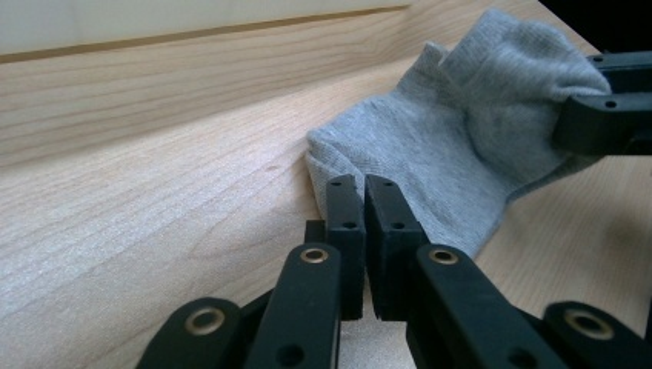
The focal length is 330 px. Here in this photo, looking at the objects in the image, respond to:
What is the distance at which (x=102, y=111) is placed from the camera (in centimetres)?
11.0

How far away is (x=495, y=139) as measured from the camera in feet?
0.46

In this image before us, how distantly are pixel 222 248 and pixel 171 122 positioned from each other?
0.166 feet

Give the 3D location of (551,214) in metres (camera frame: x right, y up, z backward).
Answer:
(0.119, -0.016, -0.175)

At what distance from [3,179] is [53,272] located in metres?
0.03

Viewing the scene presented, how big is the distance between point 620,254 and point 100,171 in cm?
24.5

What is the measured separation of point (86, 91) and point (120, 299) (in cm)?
7.2

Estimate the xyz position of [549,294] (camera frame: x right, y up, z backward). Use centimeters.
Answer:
(9.7, -4.7, -14.3)

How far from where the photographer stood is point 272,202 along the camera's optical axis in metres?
0.12

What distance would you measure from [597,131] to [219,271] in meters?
0.13

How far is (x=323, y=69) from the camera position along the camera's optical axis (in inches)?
6.57

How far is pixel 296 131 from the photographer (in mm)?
138

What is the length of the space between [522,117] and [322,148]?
7.9 cm

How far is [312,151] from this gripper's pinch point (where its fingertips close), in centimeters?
2.9

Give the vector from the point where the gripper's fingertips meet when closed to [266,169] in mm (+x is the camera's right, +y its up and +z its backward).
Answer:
(-31, 13, -9)

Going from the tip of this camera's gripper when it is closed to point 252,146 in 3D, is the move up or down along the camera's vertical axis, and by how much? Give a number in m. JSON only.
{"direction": "up", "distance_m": 0.022}

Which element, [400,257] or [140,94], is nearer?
[400,257]

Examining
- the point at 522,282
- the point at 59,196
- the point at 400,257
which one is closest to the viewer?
the point at 400,257

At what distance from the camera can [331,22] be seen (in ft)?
0.63

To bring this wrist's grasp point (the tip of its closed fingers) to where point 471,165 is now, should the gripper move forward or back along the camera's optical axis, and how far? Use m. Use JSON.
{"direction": "forward", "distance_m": 0.032}

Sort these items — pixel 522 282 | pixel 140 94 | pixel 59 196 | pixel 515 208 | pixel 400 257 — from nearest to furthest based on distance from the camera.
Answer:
pixel 400 257 < pixel 59 196 < pixel 140 94 < pixel 522 282 < pixel 515 208

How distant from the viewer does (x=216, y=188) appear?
4.37 inches

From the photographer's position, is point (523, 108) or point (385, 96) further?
point (385, 96)

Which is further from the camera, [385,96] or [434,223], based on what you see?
[385,96]

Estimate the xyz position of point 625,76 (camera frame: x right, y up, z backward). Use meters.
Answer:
(0.114, 0.042, -0.127)

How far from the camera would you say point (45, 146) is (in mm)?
97

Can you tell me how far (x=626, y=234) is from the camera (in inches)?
7.62
